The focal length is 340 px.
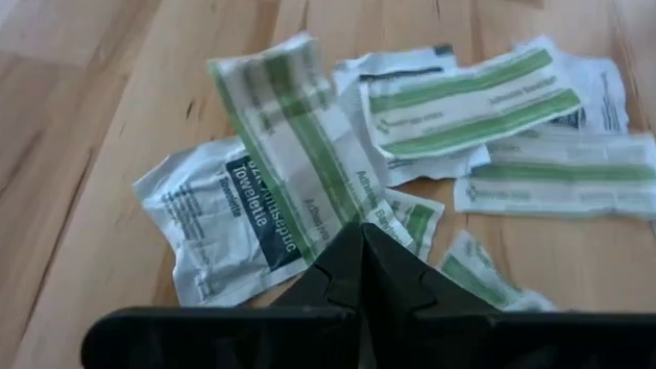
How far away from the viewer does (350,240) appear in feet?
0.301

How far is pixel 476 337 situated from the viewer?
0.038m

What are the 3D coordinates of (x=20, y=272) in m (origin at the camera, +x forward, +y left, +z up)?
(0.089, 0.081, -0.023)

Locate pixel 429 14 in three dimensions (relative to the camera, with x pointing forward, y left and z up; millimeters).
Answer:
(152, -46, 77)

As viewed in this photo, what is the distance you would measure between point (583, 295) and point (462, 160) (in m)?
0.064

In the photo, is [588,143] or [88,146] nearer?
[88,146]

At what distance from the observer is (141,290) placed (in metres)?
0.091

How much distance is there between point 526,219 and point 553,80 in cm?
6.9

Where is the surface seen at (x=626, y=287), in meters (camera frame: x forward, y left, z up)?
(0.123, -0.110, -0.038)

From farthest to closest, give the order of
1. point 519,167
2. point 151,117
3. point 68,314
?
point 519,167 → point 151,117 → point 68,314

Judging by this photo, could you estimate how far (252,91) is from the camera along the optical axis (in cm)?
10.8

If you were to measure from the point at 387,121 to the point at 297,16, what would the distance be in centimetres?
5.9

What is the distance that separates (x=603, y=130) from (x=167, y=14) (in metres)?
0.183

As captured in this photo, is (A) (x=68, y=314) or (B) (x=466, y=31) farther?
(B) (x=466, y=31)

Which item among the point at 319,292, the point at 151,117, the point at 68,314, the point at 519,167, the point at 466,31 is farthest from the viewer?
the point at 466,31

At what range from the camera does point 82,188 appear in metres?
0.099

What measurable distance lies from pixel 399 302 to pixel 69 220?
0.093 metres

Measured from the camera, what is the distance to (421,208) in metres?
0.114

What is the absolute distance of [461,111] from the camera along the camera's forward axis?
132 mm

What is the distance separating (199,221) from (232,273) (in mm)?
18

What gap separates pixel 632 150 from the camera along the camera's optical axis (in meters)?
0.141

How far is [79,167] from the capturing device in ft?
0.329
